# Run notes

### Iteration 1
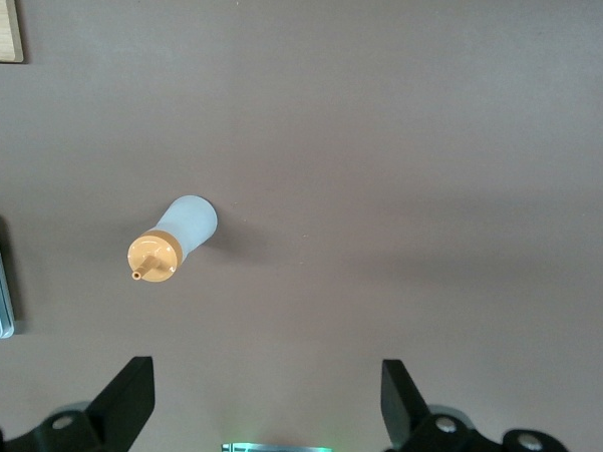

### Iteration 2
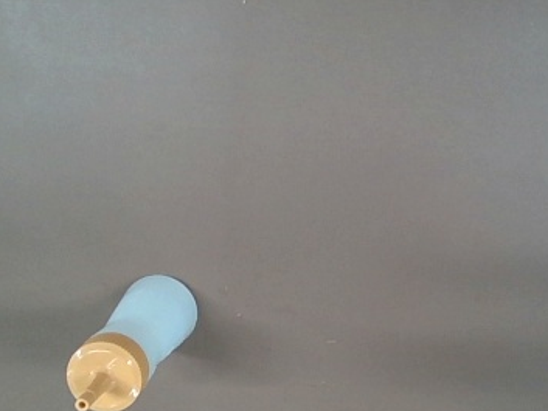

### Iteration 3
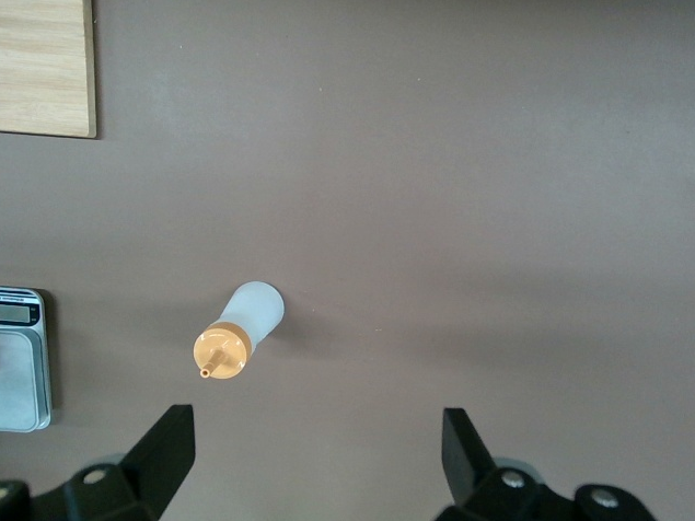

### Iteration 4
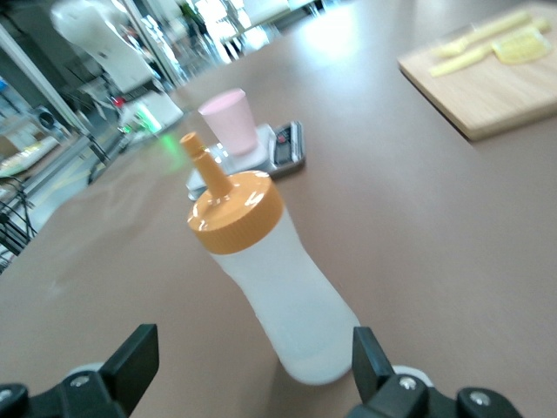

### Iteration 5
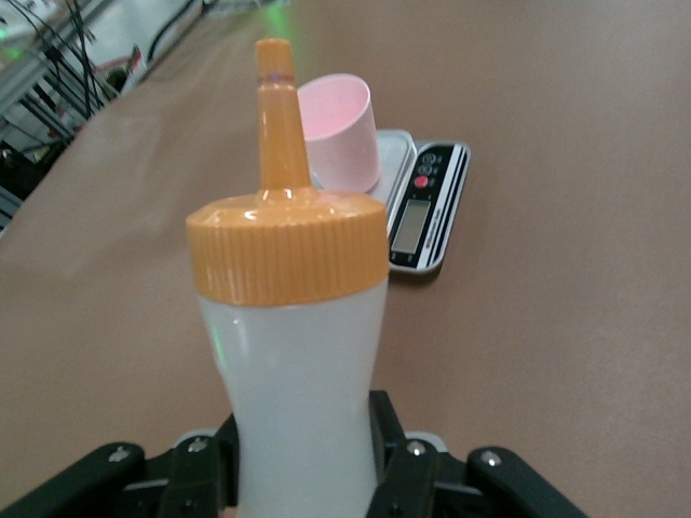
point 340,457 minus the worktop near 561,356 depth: -189 millimetres.
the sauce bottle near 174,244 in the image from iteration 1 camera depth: 409 millimetres.
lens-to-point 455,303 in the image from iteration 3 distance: 554 millimetres.
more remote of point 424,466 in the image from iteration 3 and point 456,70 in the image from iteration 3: Point 424,466 in the image from iteration 3.
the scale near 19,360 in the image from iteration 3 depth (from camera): 556 millimetres.
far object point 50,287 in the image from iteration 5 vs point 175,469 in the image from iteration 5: Point 50,287 in the image from iteration 5.
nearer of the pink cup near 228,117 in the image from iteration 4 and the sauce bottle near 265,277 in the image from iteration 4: The sauce bottle.
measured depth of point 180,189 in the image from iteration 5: 540 millimetres.
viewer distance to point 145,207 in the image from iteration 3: 546 millimetres.
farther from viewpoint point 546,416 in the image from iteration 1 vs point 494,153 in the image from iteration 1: Point 546,416 in the image from iteration 1.
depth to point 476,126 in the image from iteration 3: 512 millimetres.
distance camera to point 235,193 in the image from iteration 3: 538 millimetres.
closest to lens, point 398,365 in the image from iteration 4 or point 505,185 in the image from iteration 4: Point 398,365 in the image from iteration 4.
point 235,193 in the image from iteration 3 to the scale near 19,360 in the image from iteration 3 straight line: 365 millimetres.
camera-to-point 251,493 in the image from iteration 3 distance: 622 millimetres.
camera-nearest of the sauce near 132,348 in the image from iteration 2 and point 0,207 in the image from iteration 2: The sauce near 132,348 in the image from iteration 2.
